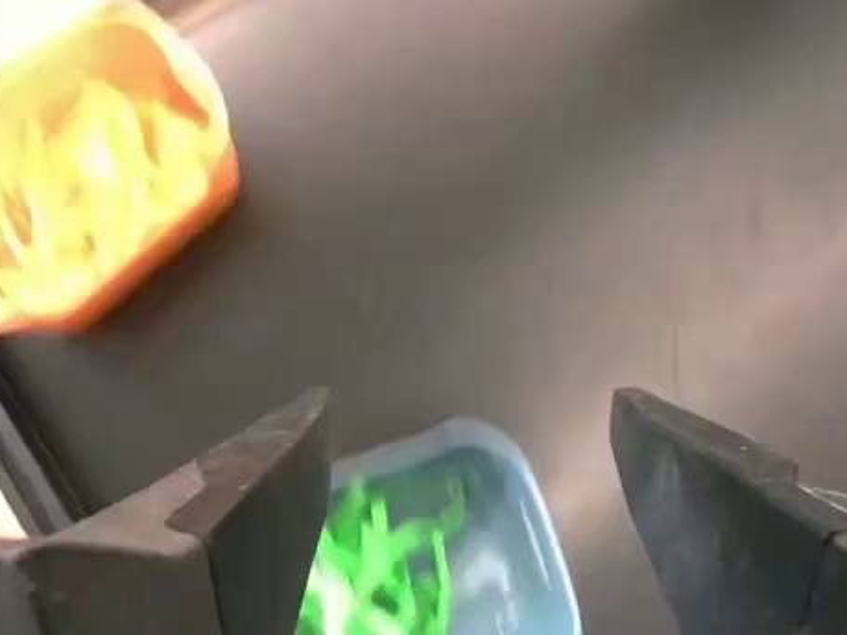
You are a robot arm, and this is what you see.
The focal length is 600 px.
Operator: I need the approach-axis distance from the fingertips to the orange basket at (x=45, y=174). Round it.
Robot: 20 cm
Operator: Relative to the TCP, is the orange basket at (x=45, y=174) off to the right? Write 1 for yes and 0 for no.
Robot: 0
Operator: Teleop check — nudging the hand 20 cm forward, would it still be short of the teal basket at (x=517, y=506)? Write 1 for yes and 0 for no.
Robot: 0
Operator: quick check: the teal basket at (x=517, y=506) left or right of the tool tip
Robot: Right
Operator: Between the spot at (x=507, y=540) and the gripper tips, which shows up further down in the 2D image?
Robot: The spot at (x=507, y=540)
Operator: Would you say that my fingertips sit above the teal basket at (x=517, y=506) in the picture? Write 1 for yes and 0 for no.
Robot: 1
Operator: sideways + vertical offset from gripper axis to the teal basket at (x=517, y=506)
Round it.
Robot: Right 3 cm / down 11 cm
